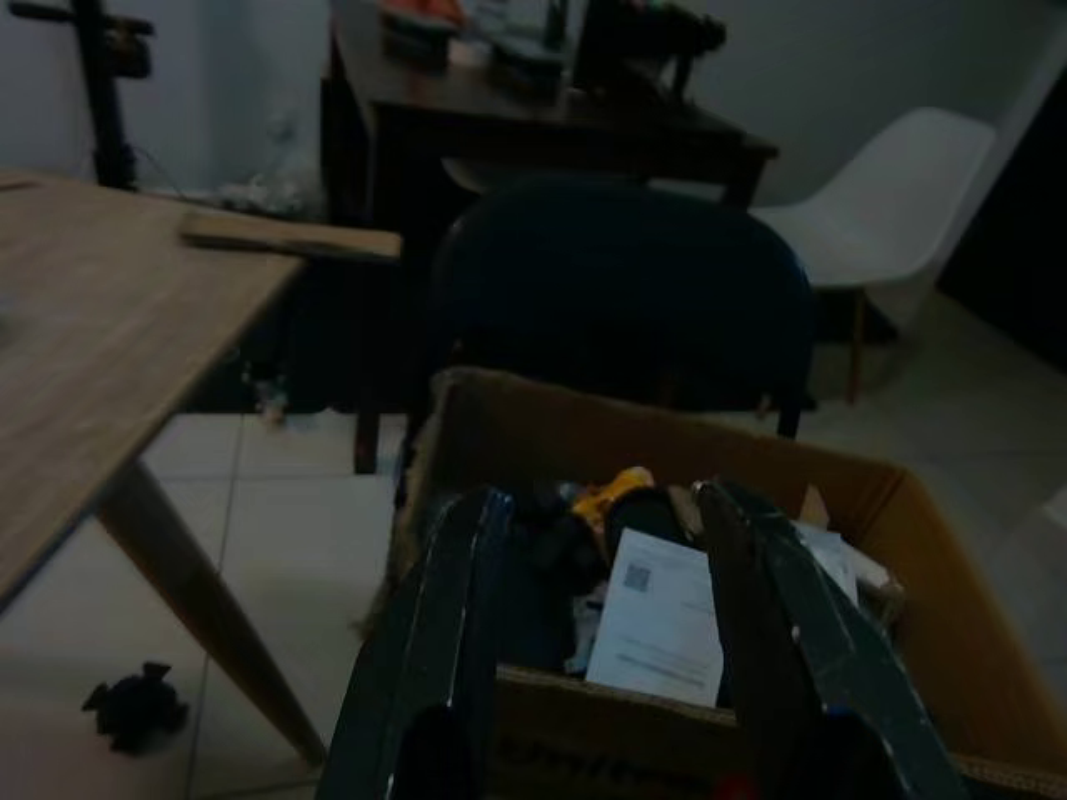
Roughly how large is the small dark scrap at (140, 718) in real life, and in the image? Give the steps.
Physical span ≈ 9.2 cm
Edges: (122, 679), (154, 747)
Span in the image = √((154 - 122)² + (747 - 679)²) = 75 px
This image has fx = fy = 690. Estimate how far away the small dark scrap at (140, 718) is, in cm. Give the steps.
Distance from the camera = focal length × physical span / span in the image = 690 × 9.2 / 75 = 84.6 cm
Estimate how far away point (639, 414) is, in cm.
64.7
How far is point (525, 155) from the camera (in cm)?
99.7
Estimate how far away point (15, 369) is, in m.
0.323
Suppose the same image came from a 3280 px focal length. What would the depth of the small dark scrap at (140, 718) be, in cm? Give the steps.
Distance from the camera = focal length × physical span / span in the image = 3280 × 9.2 / 75 = 402.3 cm
